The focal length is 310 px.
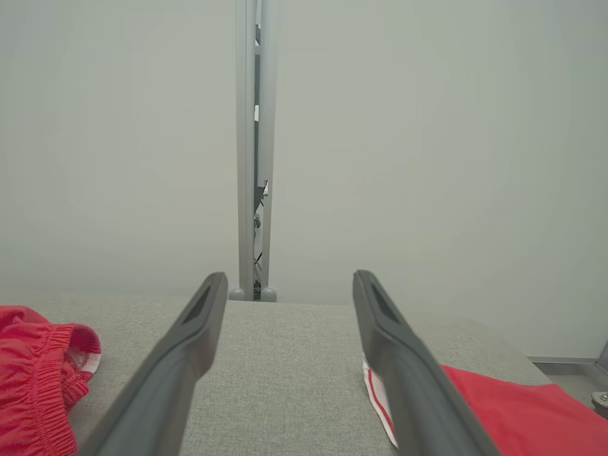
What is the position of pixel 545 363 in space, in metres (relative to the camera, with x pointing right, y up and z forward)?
(0.654, -0.368, 0.839)

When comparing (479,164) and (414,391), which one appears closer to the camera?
(414,391)

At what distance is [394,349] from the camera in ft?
0.243

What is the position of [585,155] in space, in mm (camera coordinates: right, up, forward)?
(583, 150, 676)

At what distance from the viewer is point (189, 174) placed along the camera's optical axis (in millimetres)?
660

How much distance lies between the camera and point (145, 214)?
2.216 feet

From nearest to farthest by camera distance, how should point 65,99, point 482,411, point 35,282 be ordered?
point 482,411, point 65,99, point 35,282

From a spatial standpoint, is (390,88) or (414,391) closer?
(414,391)

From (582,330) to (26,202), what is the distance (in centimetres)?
136.9

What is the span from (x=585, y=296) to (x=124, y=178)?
1.107 m

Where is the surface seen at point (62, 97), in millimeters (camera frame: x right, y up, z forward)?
(-481, 260, 606)

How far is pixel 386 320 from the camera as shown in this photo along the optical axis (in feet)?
0.269

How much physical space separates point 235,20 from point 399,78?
1.068ft

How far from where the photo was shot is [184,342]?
0.240ft

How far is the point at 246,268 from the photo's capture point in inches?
28.66

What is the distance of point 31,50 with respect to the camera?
0.580 metres

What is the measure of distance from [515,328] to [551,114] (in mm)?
500

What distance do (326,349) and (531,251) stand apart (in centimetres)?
63.6

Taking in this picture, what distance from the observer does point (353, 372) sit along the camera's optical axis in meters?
0.312

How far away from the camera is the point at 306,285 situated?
0.753m

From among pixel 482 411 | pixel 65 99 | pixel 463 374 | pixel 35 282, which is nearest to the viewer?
pixel 482 411

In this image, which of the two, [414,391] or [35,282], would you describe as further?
[35,282]
